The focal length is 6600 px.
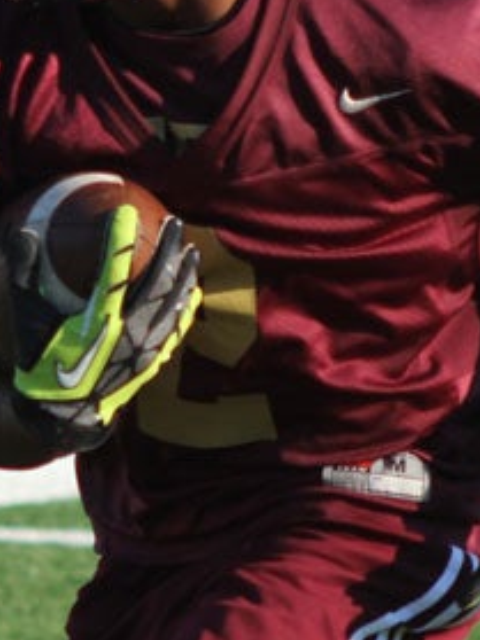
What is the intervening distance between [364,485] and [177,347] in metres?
0.25

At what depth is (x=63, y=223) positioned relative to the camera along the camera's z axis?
6.76 meters

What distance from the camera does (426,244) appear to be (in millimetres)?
7222

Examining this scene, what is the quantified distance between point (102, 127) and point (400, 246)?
0.37 meters

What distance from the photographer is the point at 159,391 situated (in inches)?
285

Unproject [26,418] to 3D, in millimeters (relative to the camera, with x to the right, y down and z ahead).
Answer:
(-219, 101, 6774)

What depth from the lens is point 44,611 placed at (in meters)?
12.7

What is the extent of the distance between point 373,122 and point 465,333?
39 centimetres

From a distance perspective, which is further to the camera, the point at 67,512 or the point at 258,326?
the point at 67,512

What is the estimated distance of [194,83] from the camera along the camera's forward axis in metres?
7.06

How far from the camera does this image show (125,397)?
6.77 m

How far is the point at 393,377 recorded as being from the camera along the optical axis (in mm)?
7227

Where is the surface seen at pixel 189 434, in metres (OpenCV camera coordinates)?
(-0.06, 0.13, 7.20)

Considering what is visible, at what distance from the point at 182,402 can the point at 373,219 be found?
0.97 feet

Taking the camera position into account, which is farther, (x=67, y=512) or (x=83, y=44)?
(x=67, y=512)

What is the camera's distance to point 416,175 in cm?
716

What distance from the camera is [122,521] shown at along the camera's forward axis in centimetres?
729

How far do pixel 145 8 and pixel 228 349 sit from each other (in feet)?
1.25

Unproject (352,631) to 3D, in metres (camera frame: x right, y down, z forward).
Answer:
(0.12, 0.33, 6.89)

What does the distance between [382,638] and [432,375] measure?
42 cm
